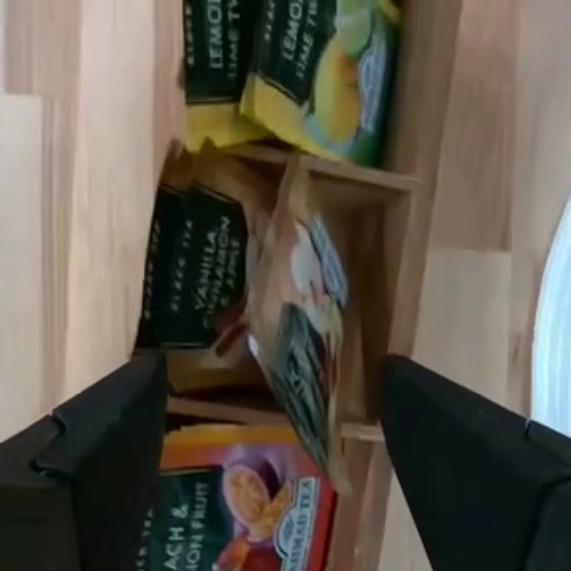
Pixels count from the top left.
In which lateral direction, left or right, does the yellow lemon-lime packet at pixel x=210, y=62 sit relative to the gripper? The yellow lemon-lime packet at pixel x=210, y=62? left.
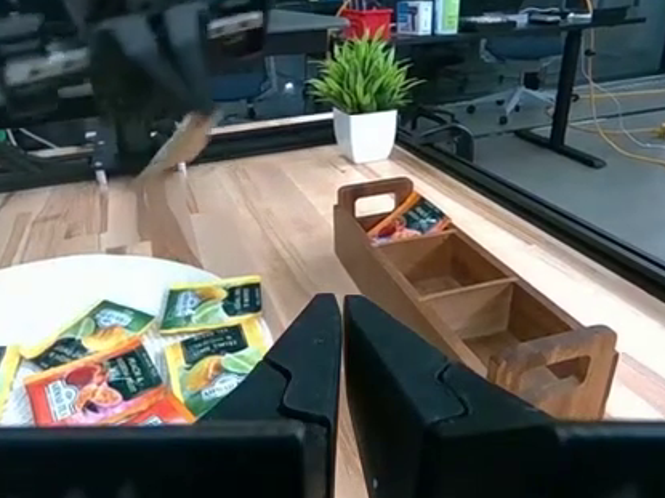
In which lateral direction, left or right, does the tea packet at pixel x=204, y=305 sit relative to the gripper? The tea packet at pixel x=204, y=305? left.
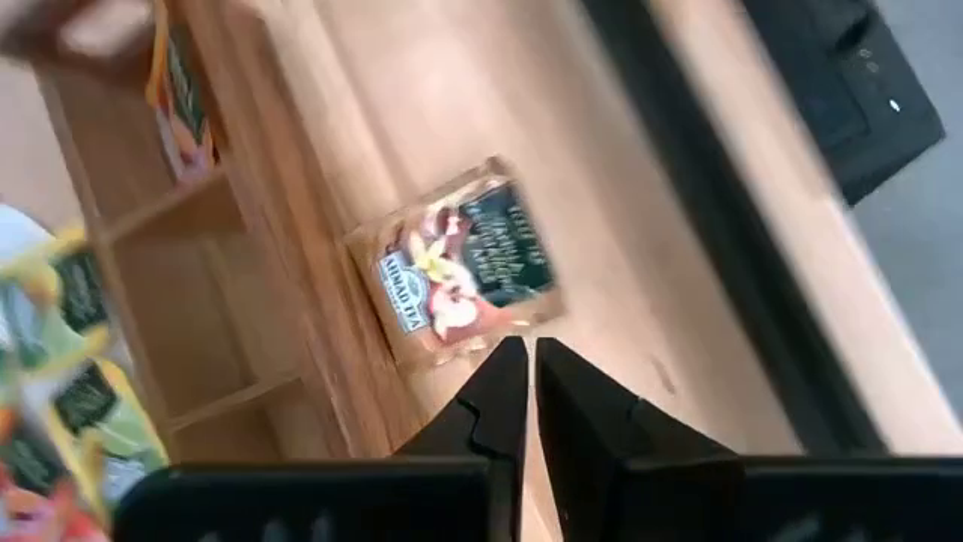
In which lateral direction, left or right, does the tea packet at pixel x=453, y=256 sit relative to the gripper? The tea packet at pixel x=453, y=256? left.
